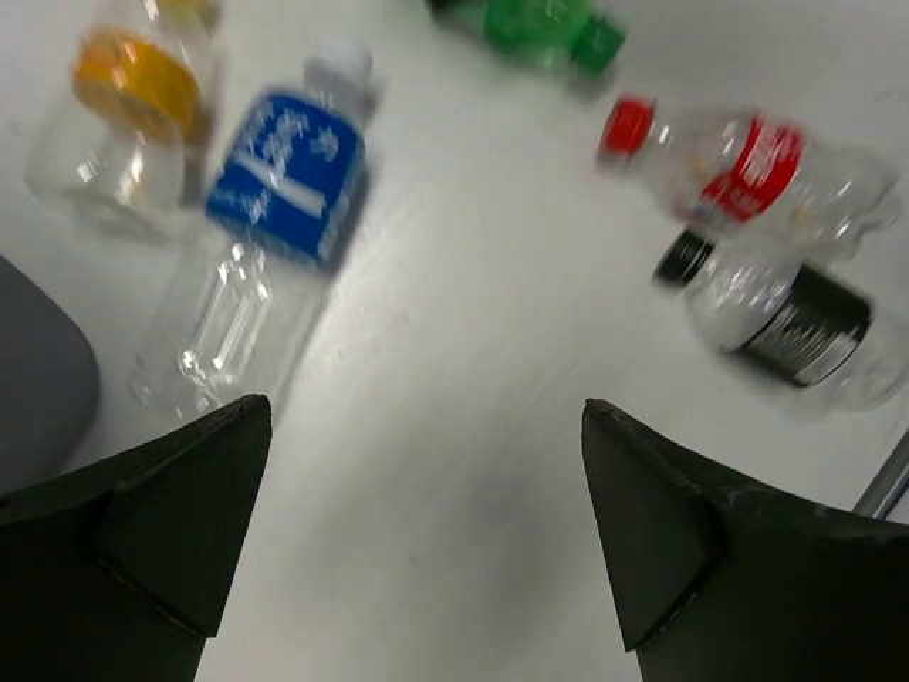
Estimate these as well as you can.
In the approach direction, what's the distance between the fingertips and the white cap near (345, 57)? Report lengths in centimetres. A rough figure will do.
Still 22 centimetres.
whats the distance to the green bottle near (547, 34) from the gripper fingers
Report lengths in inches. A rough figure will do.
approx 9 inches
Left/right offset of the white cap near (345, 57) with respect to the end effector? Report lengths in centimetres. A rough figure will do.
For the white cap near (345, 57): 5 centimetres left.
